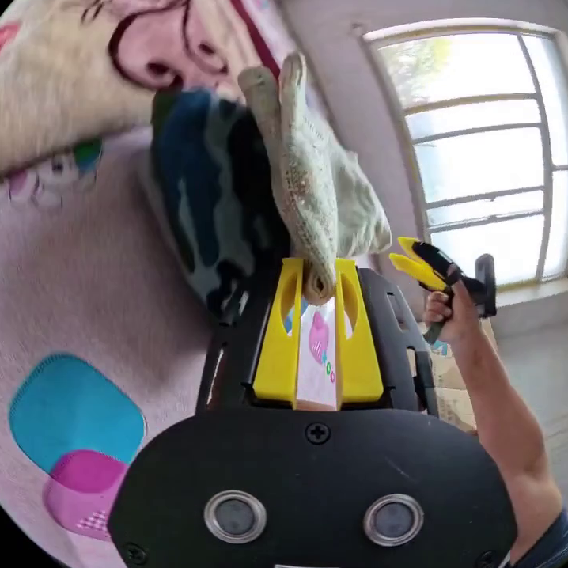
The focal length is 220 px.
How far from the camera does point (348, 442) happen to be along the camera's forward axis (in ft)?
0.153

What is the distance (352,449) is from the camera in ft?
0.148

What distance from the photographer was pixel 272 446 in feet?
0.158

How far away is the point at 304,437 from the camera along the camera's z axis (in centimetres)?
4.9
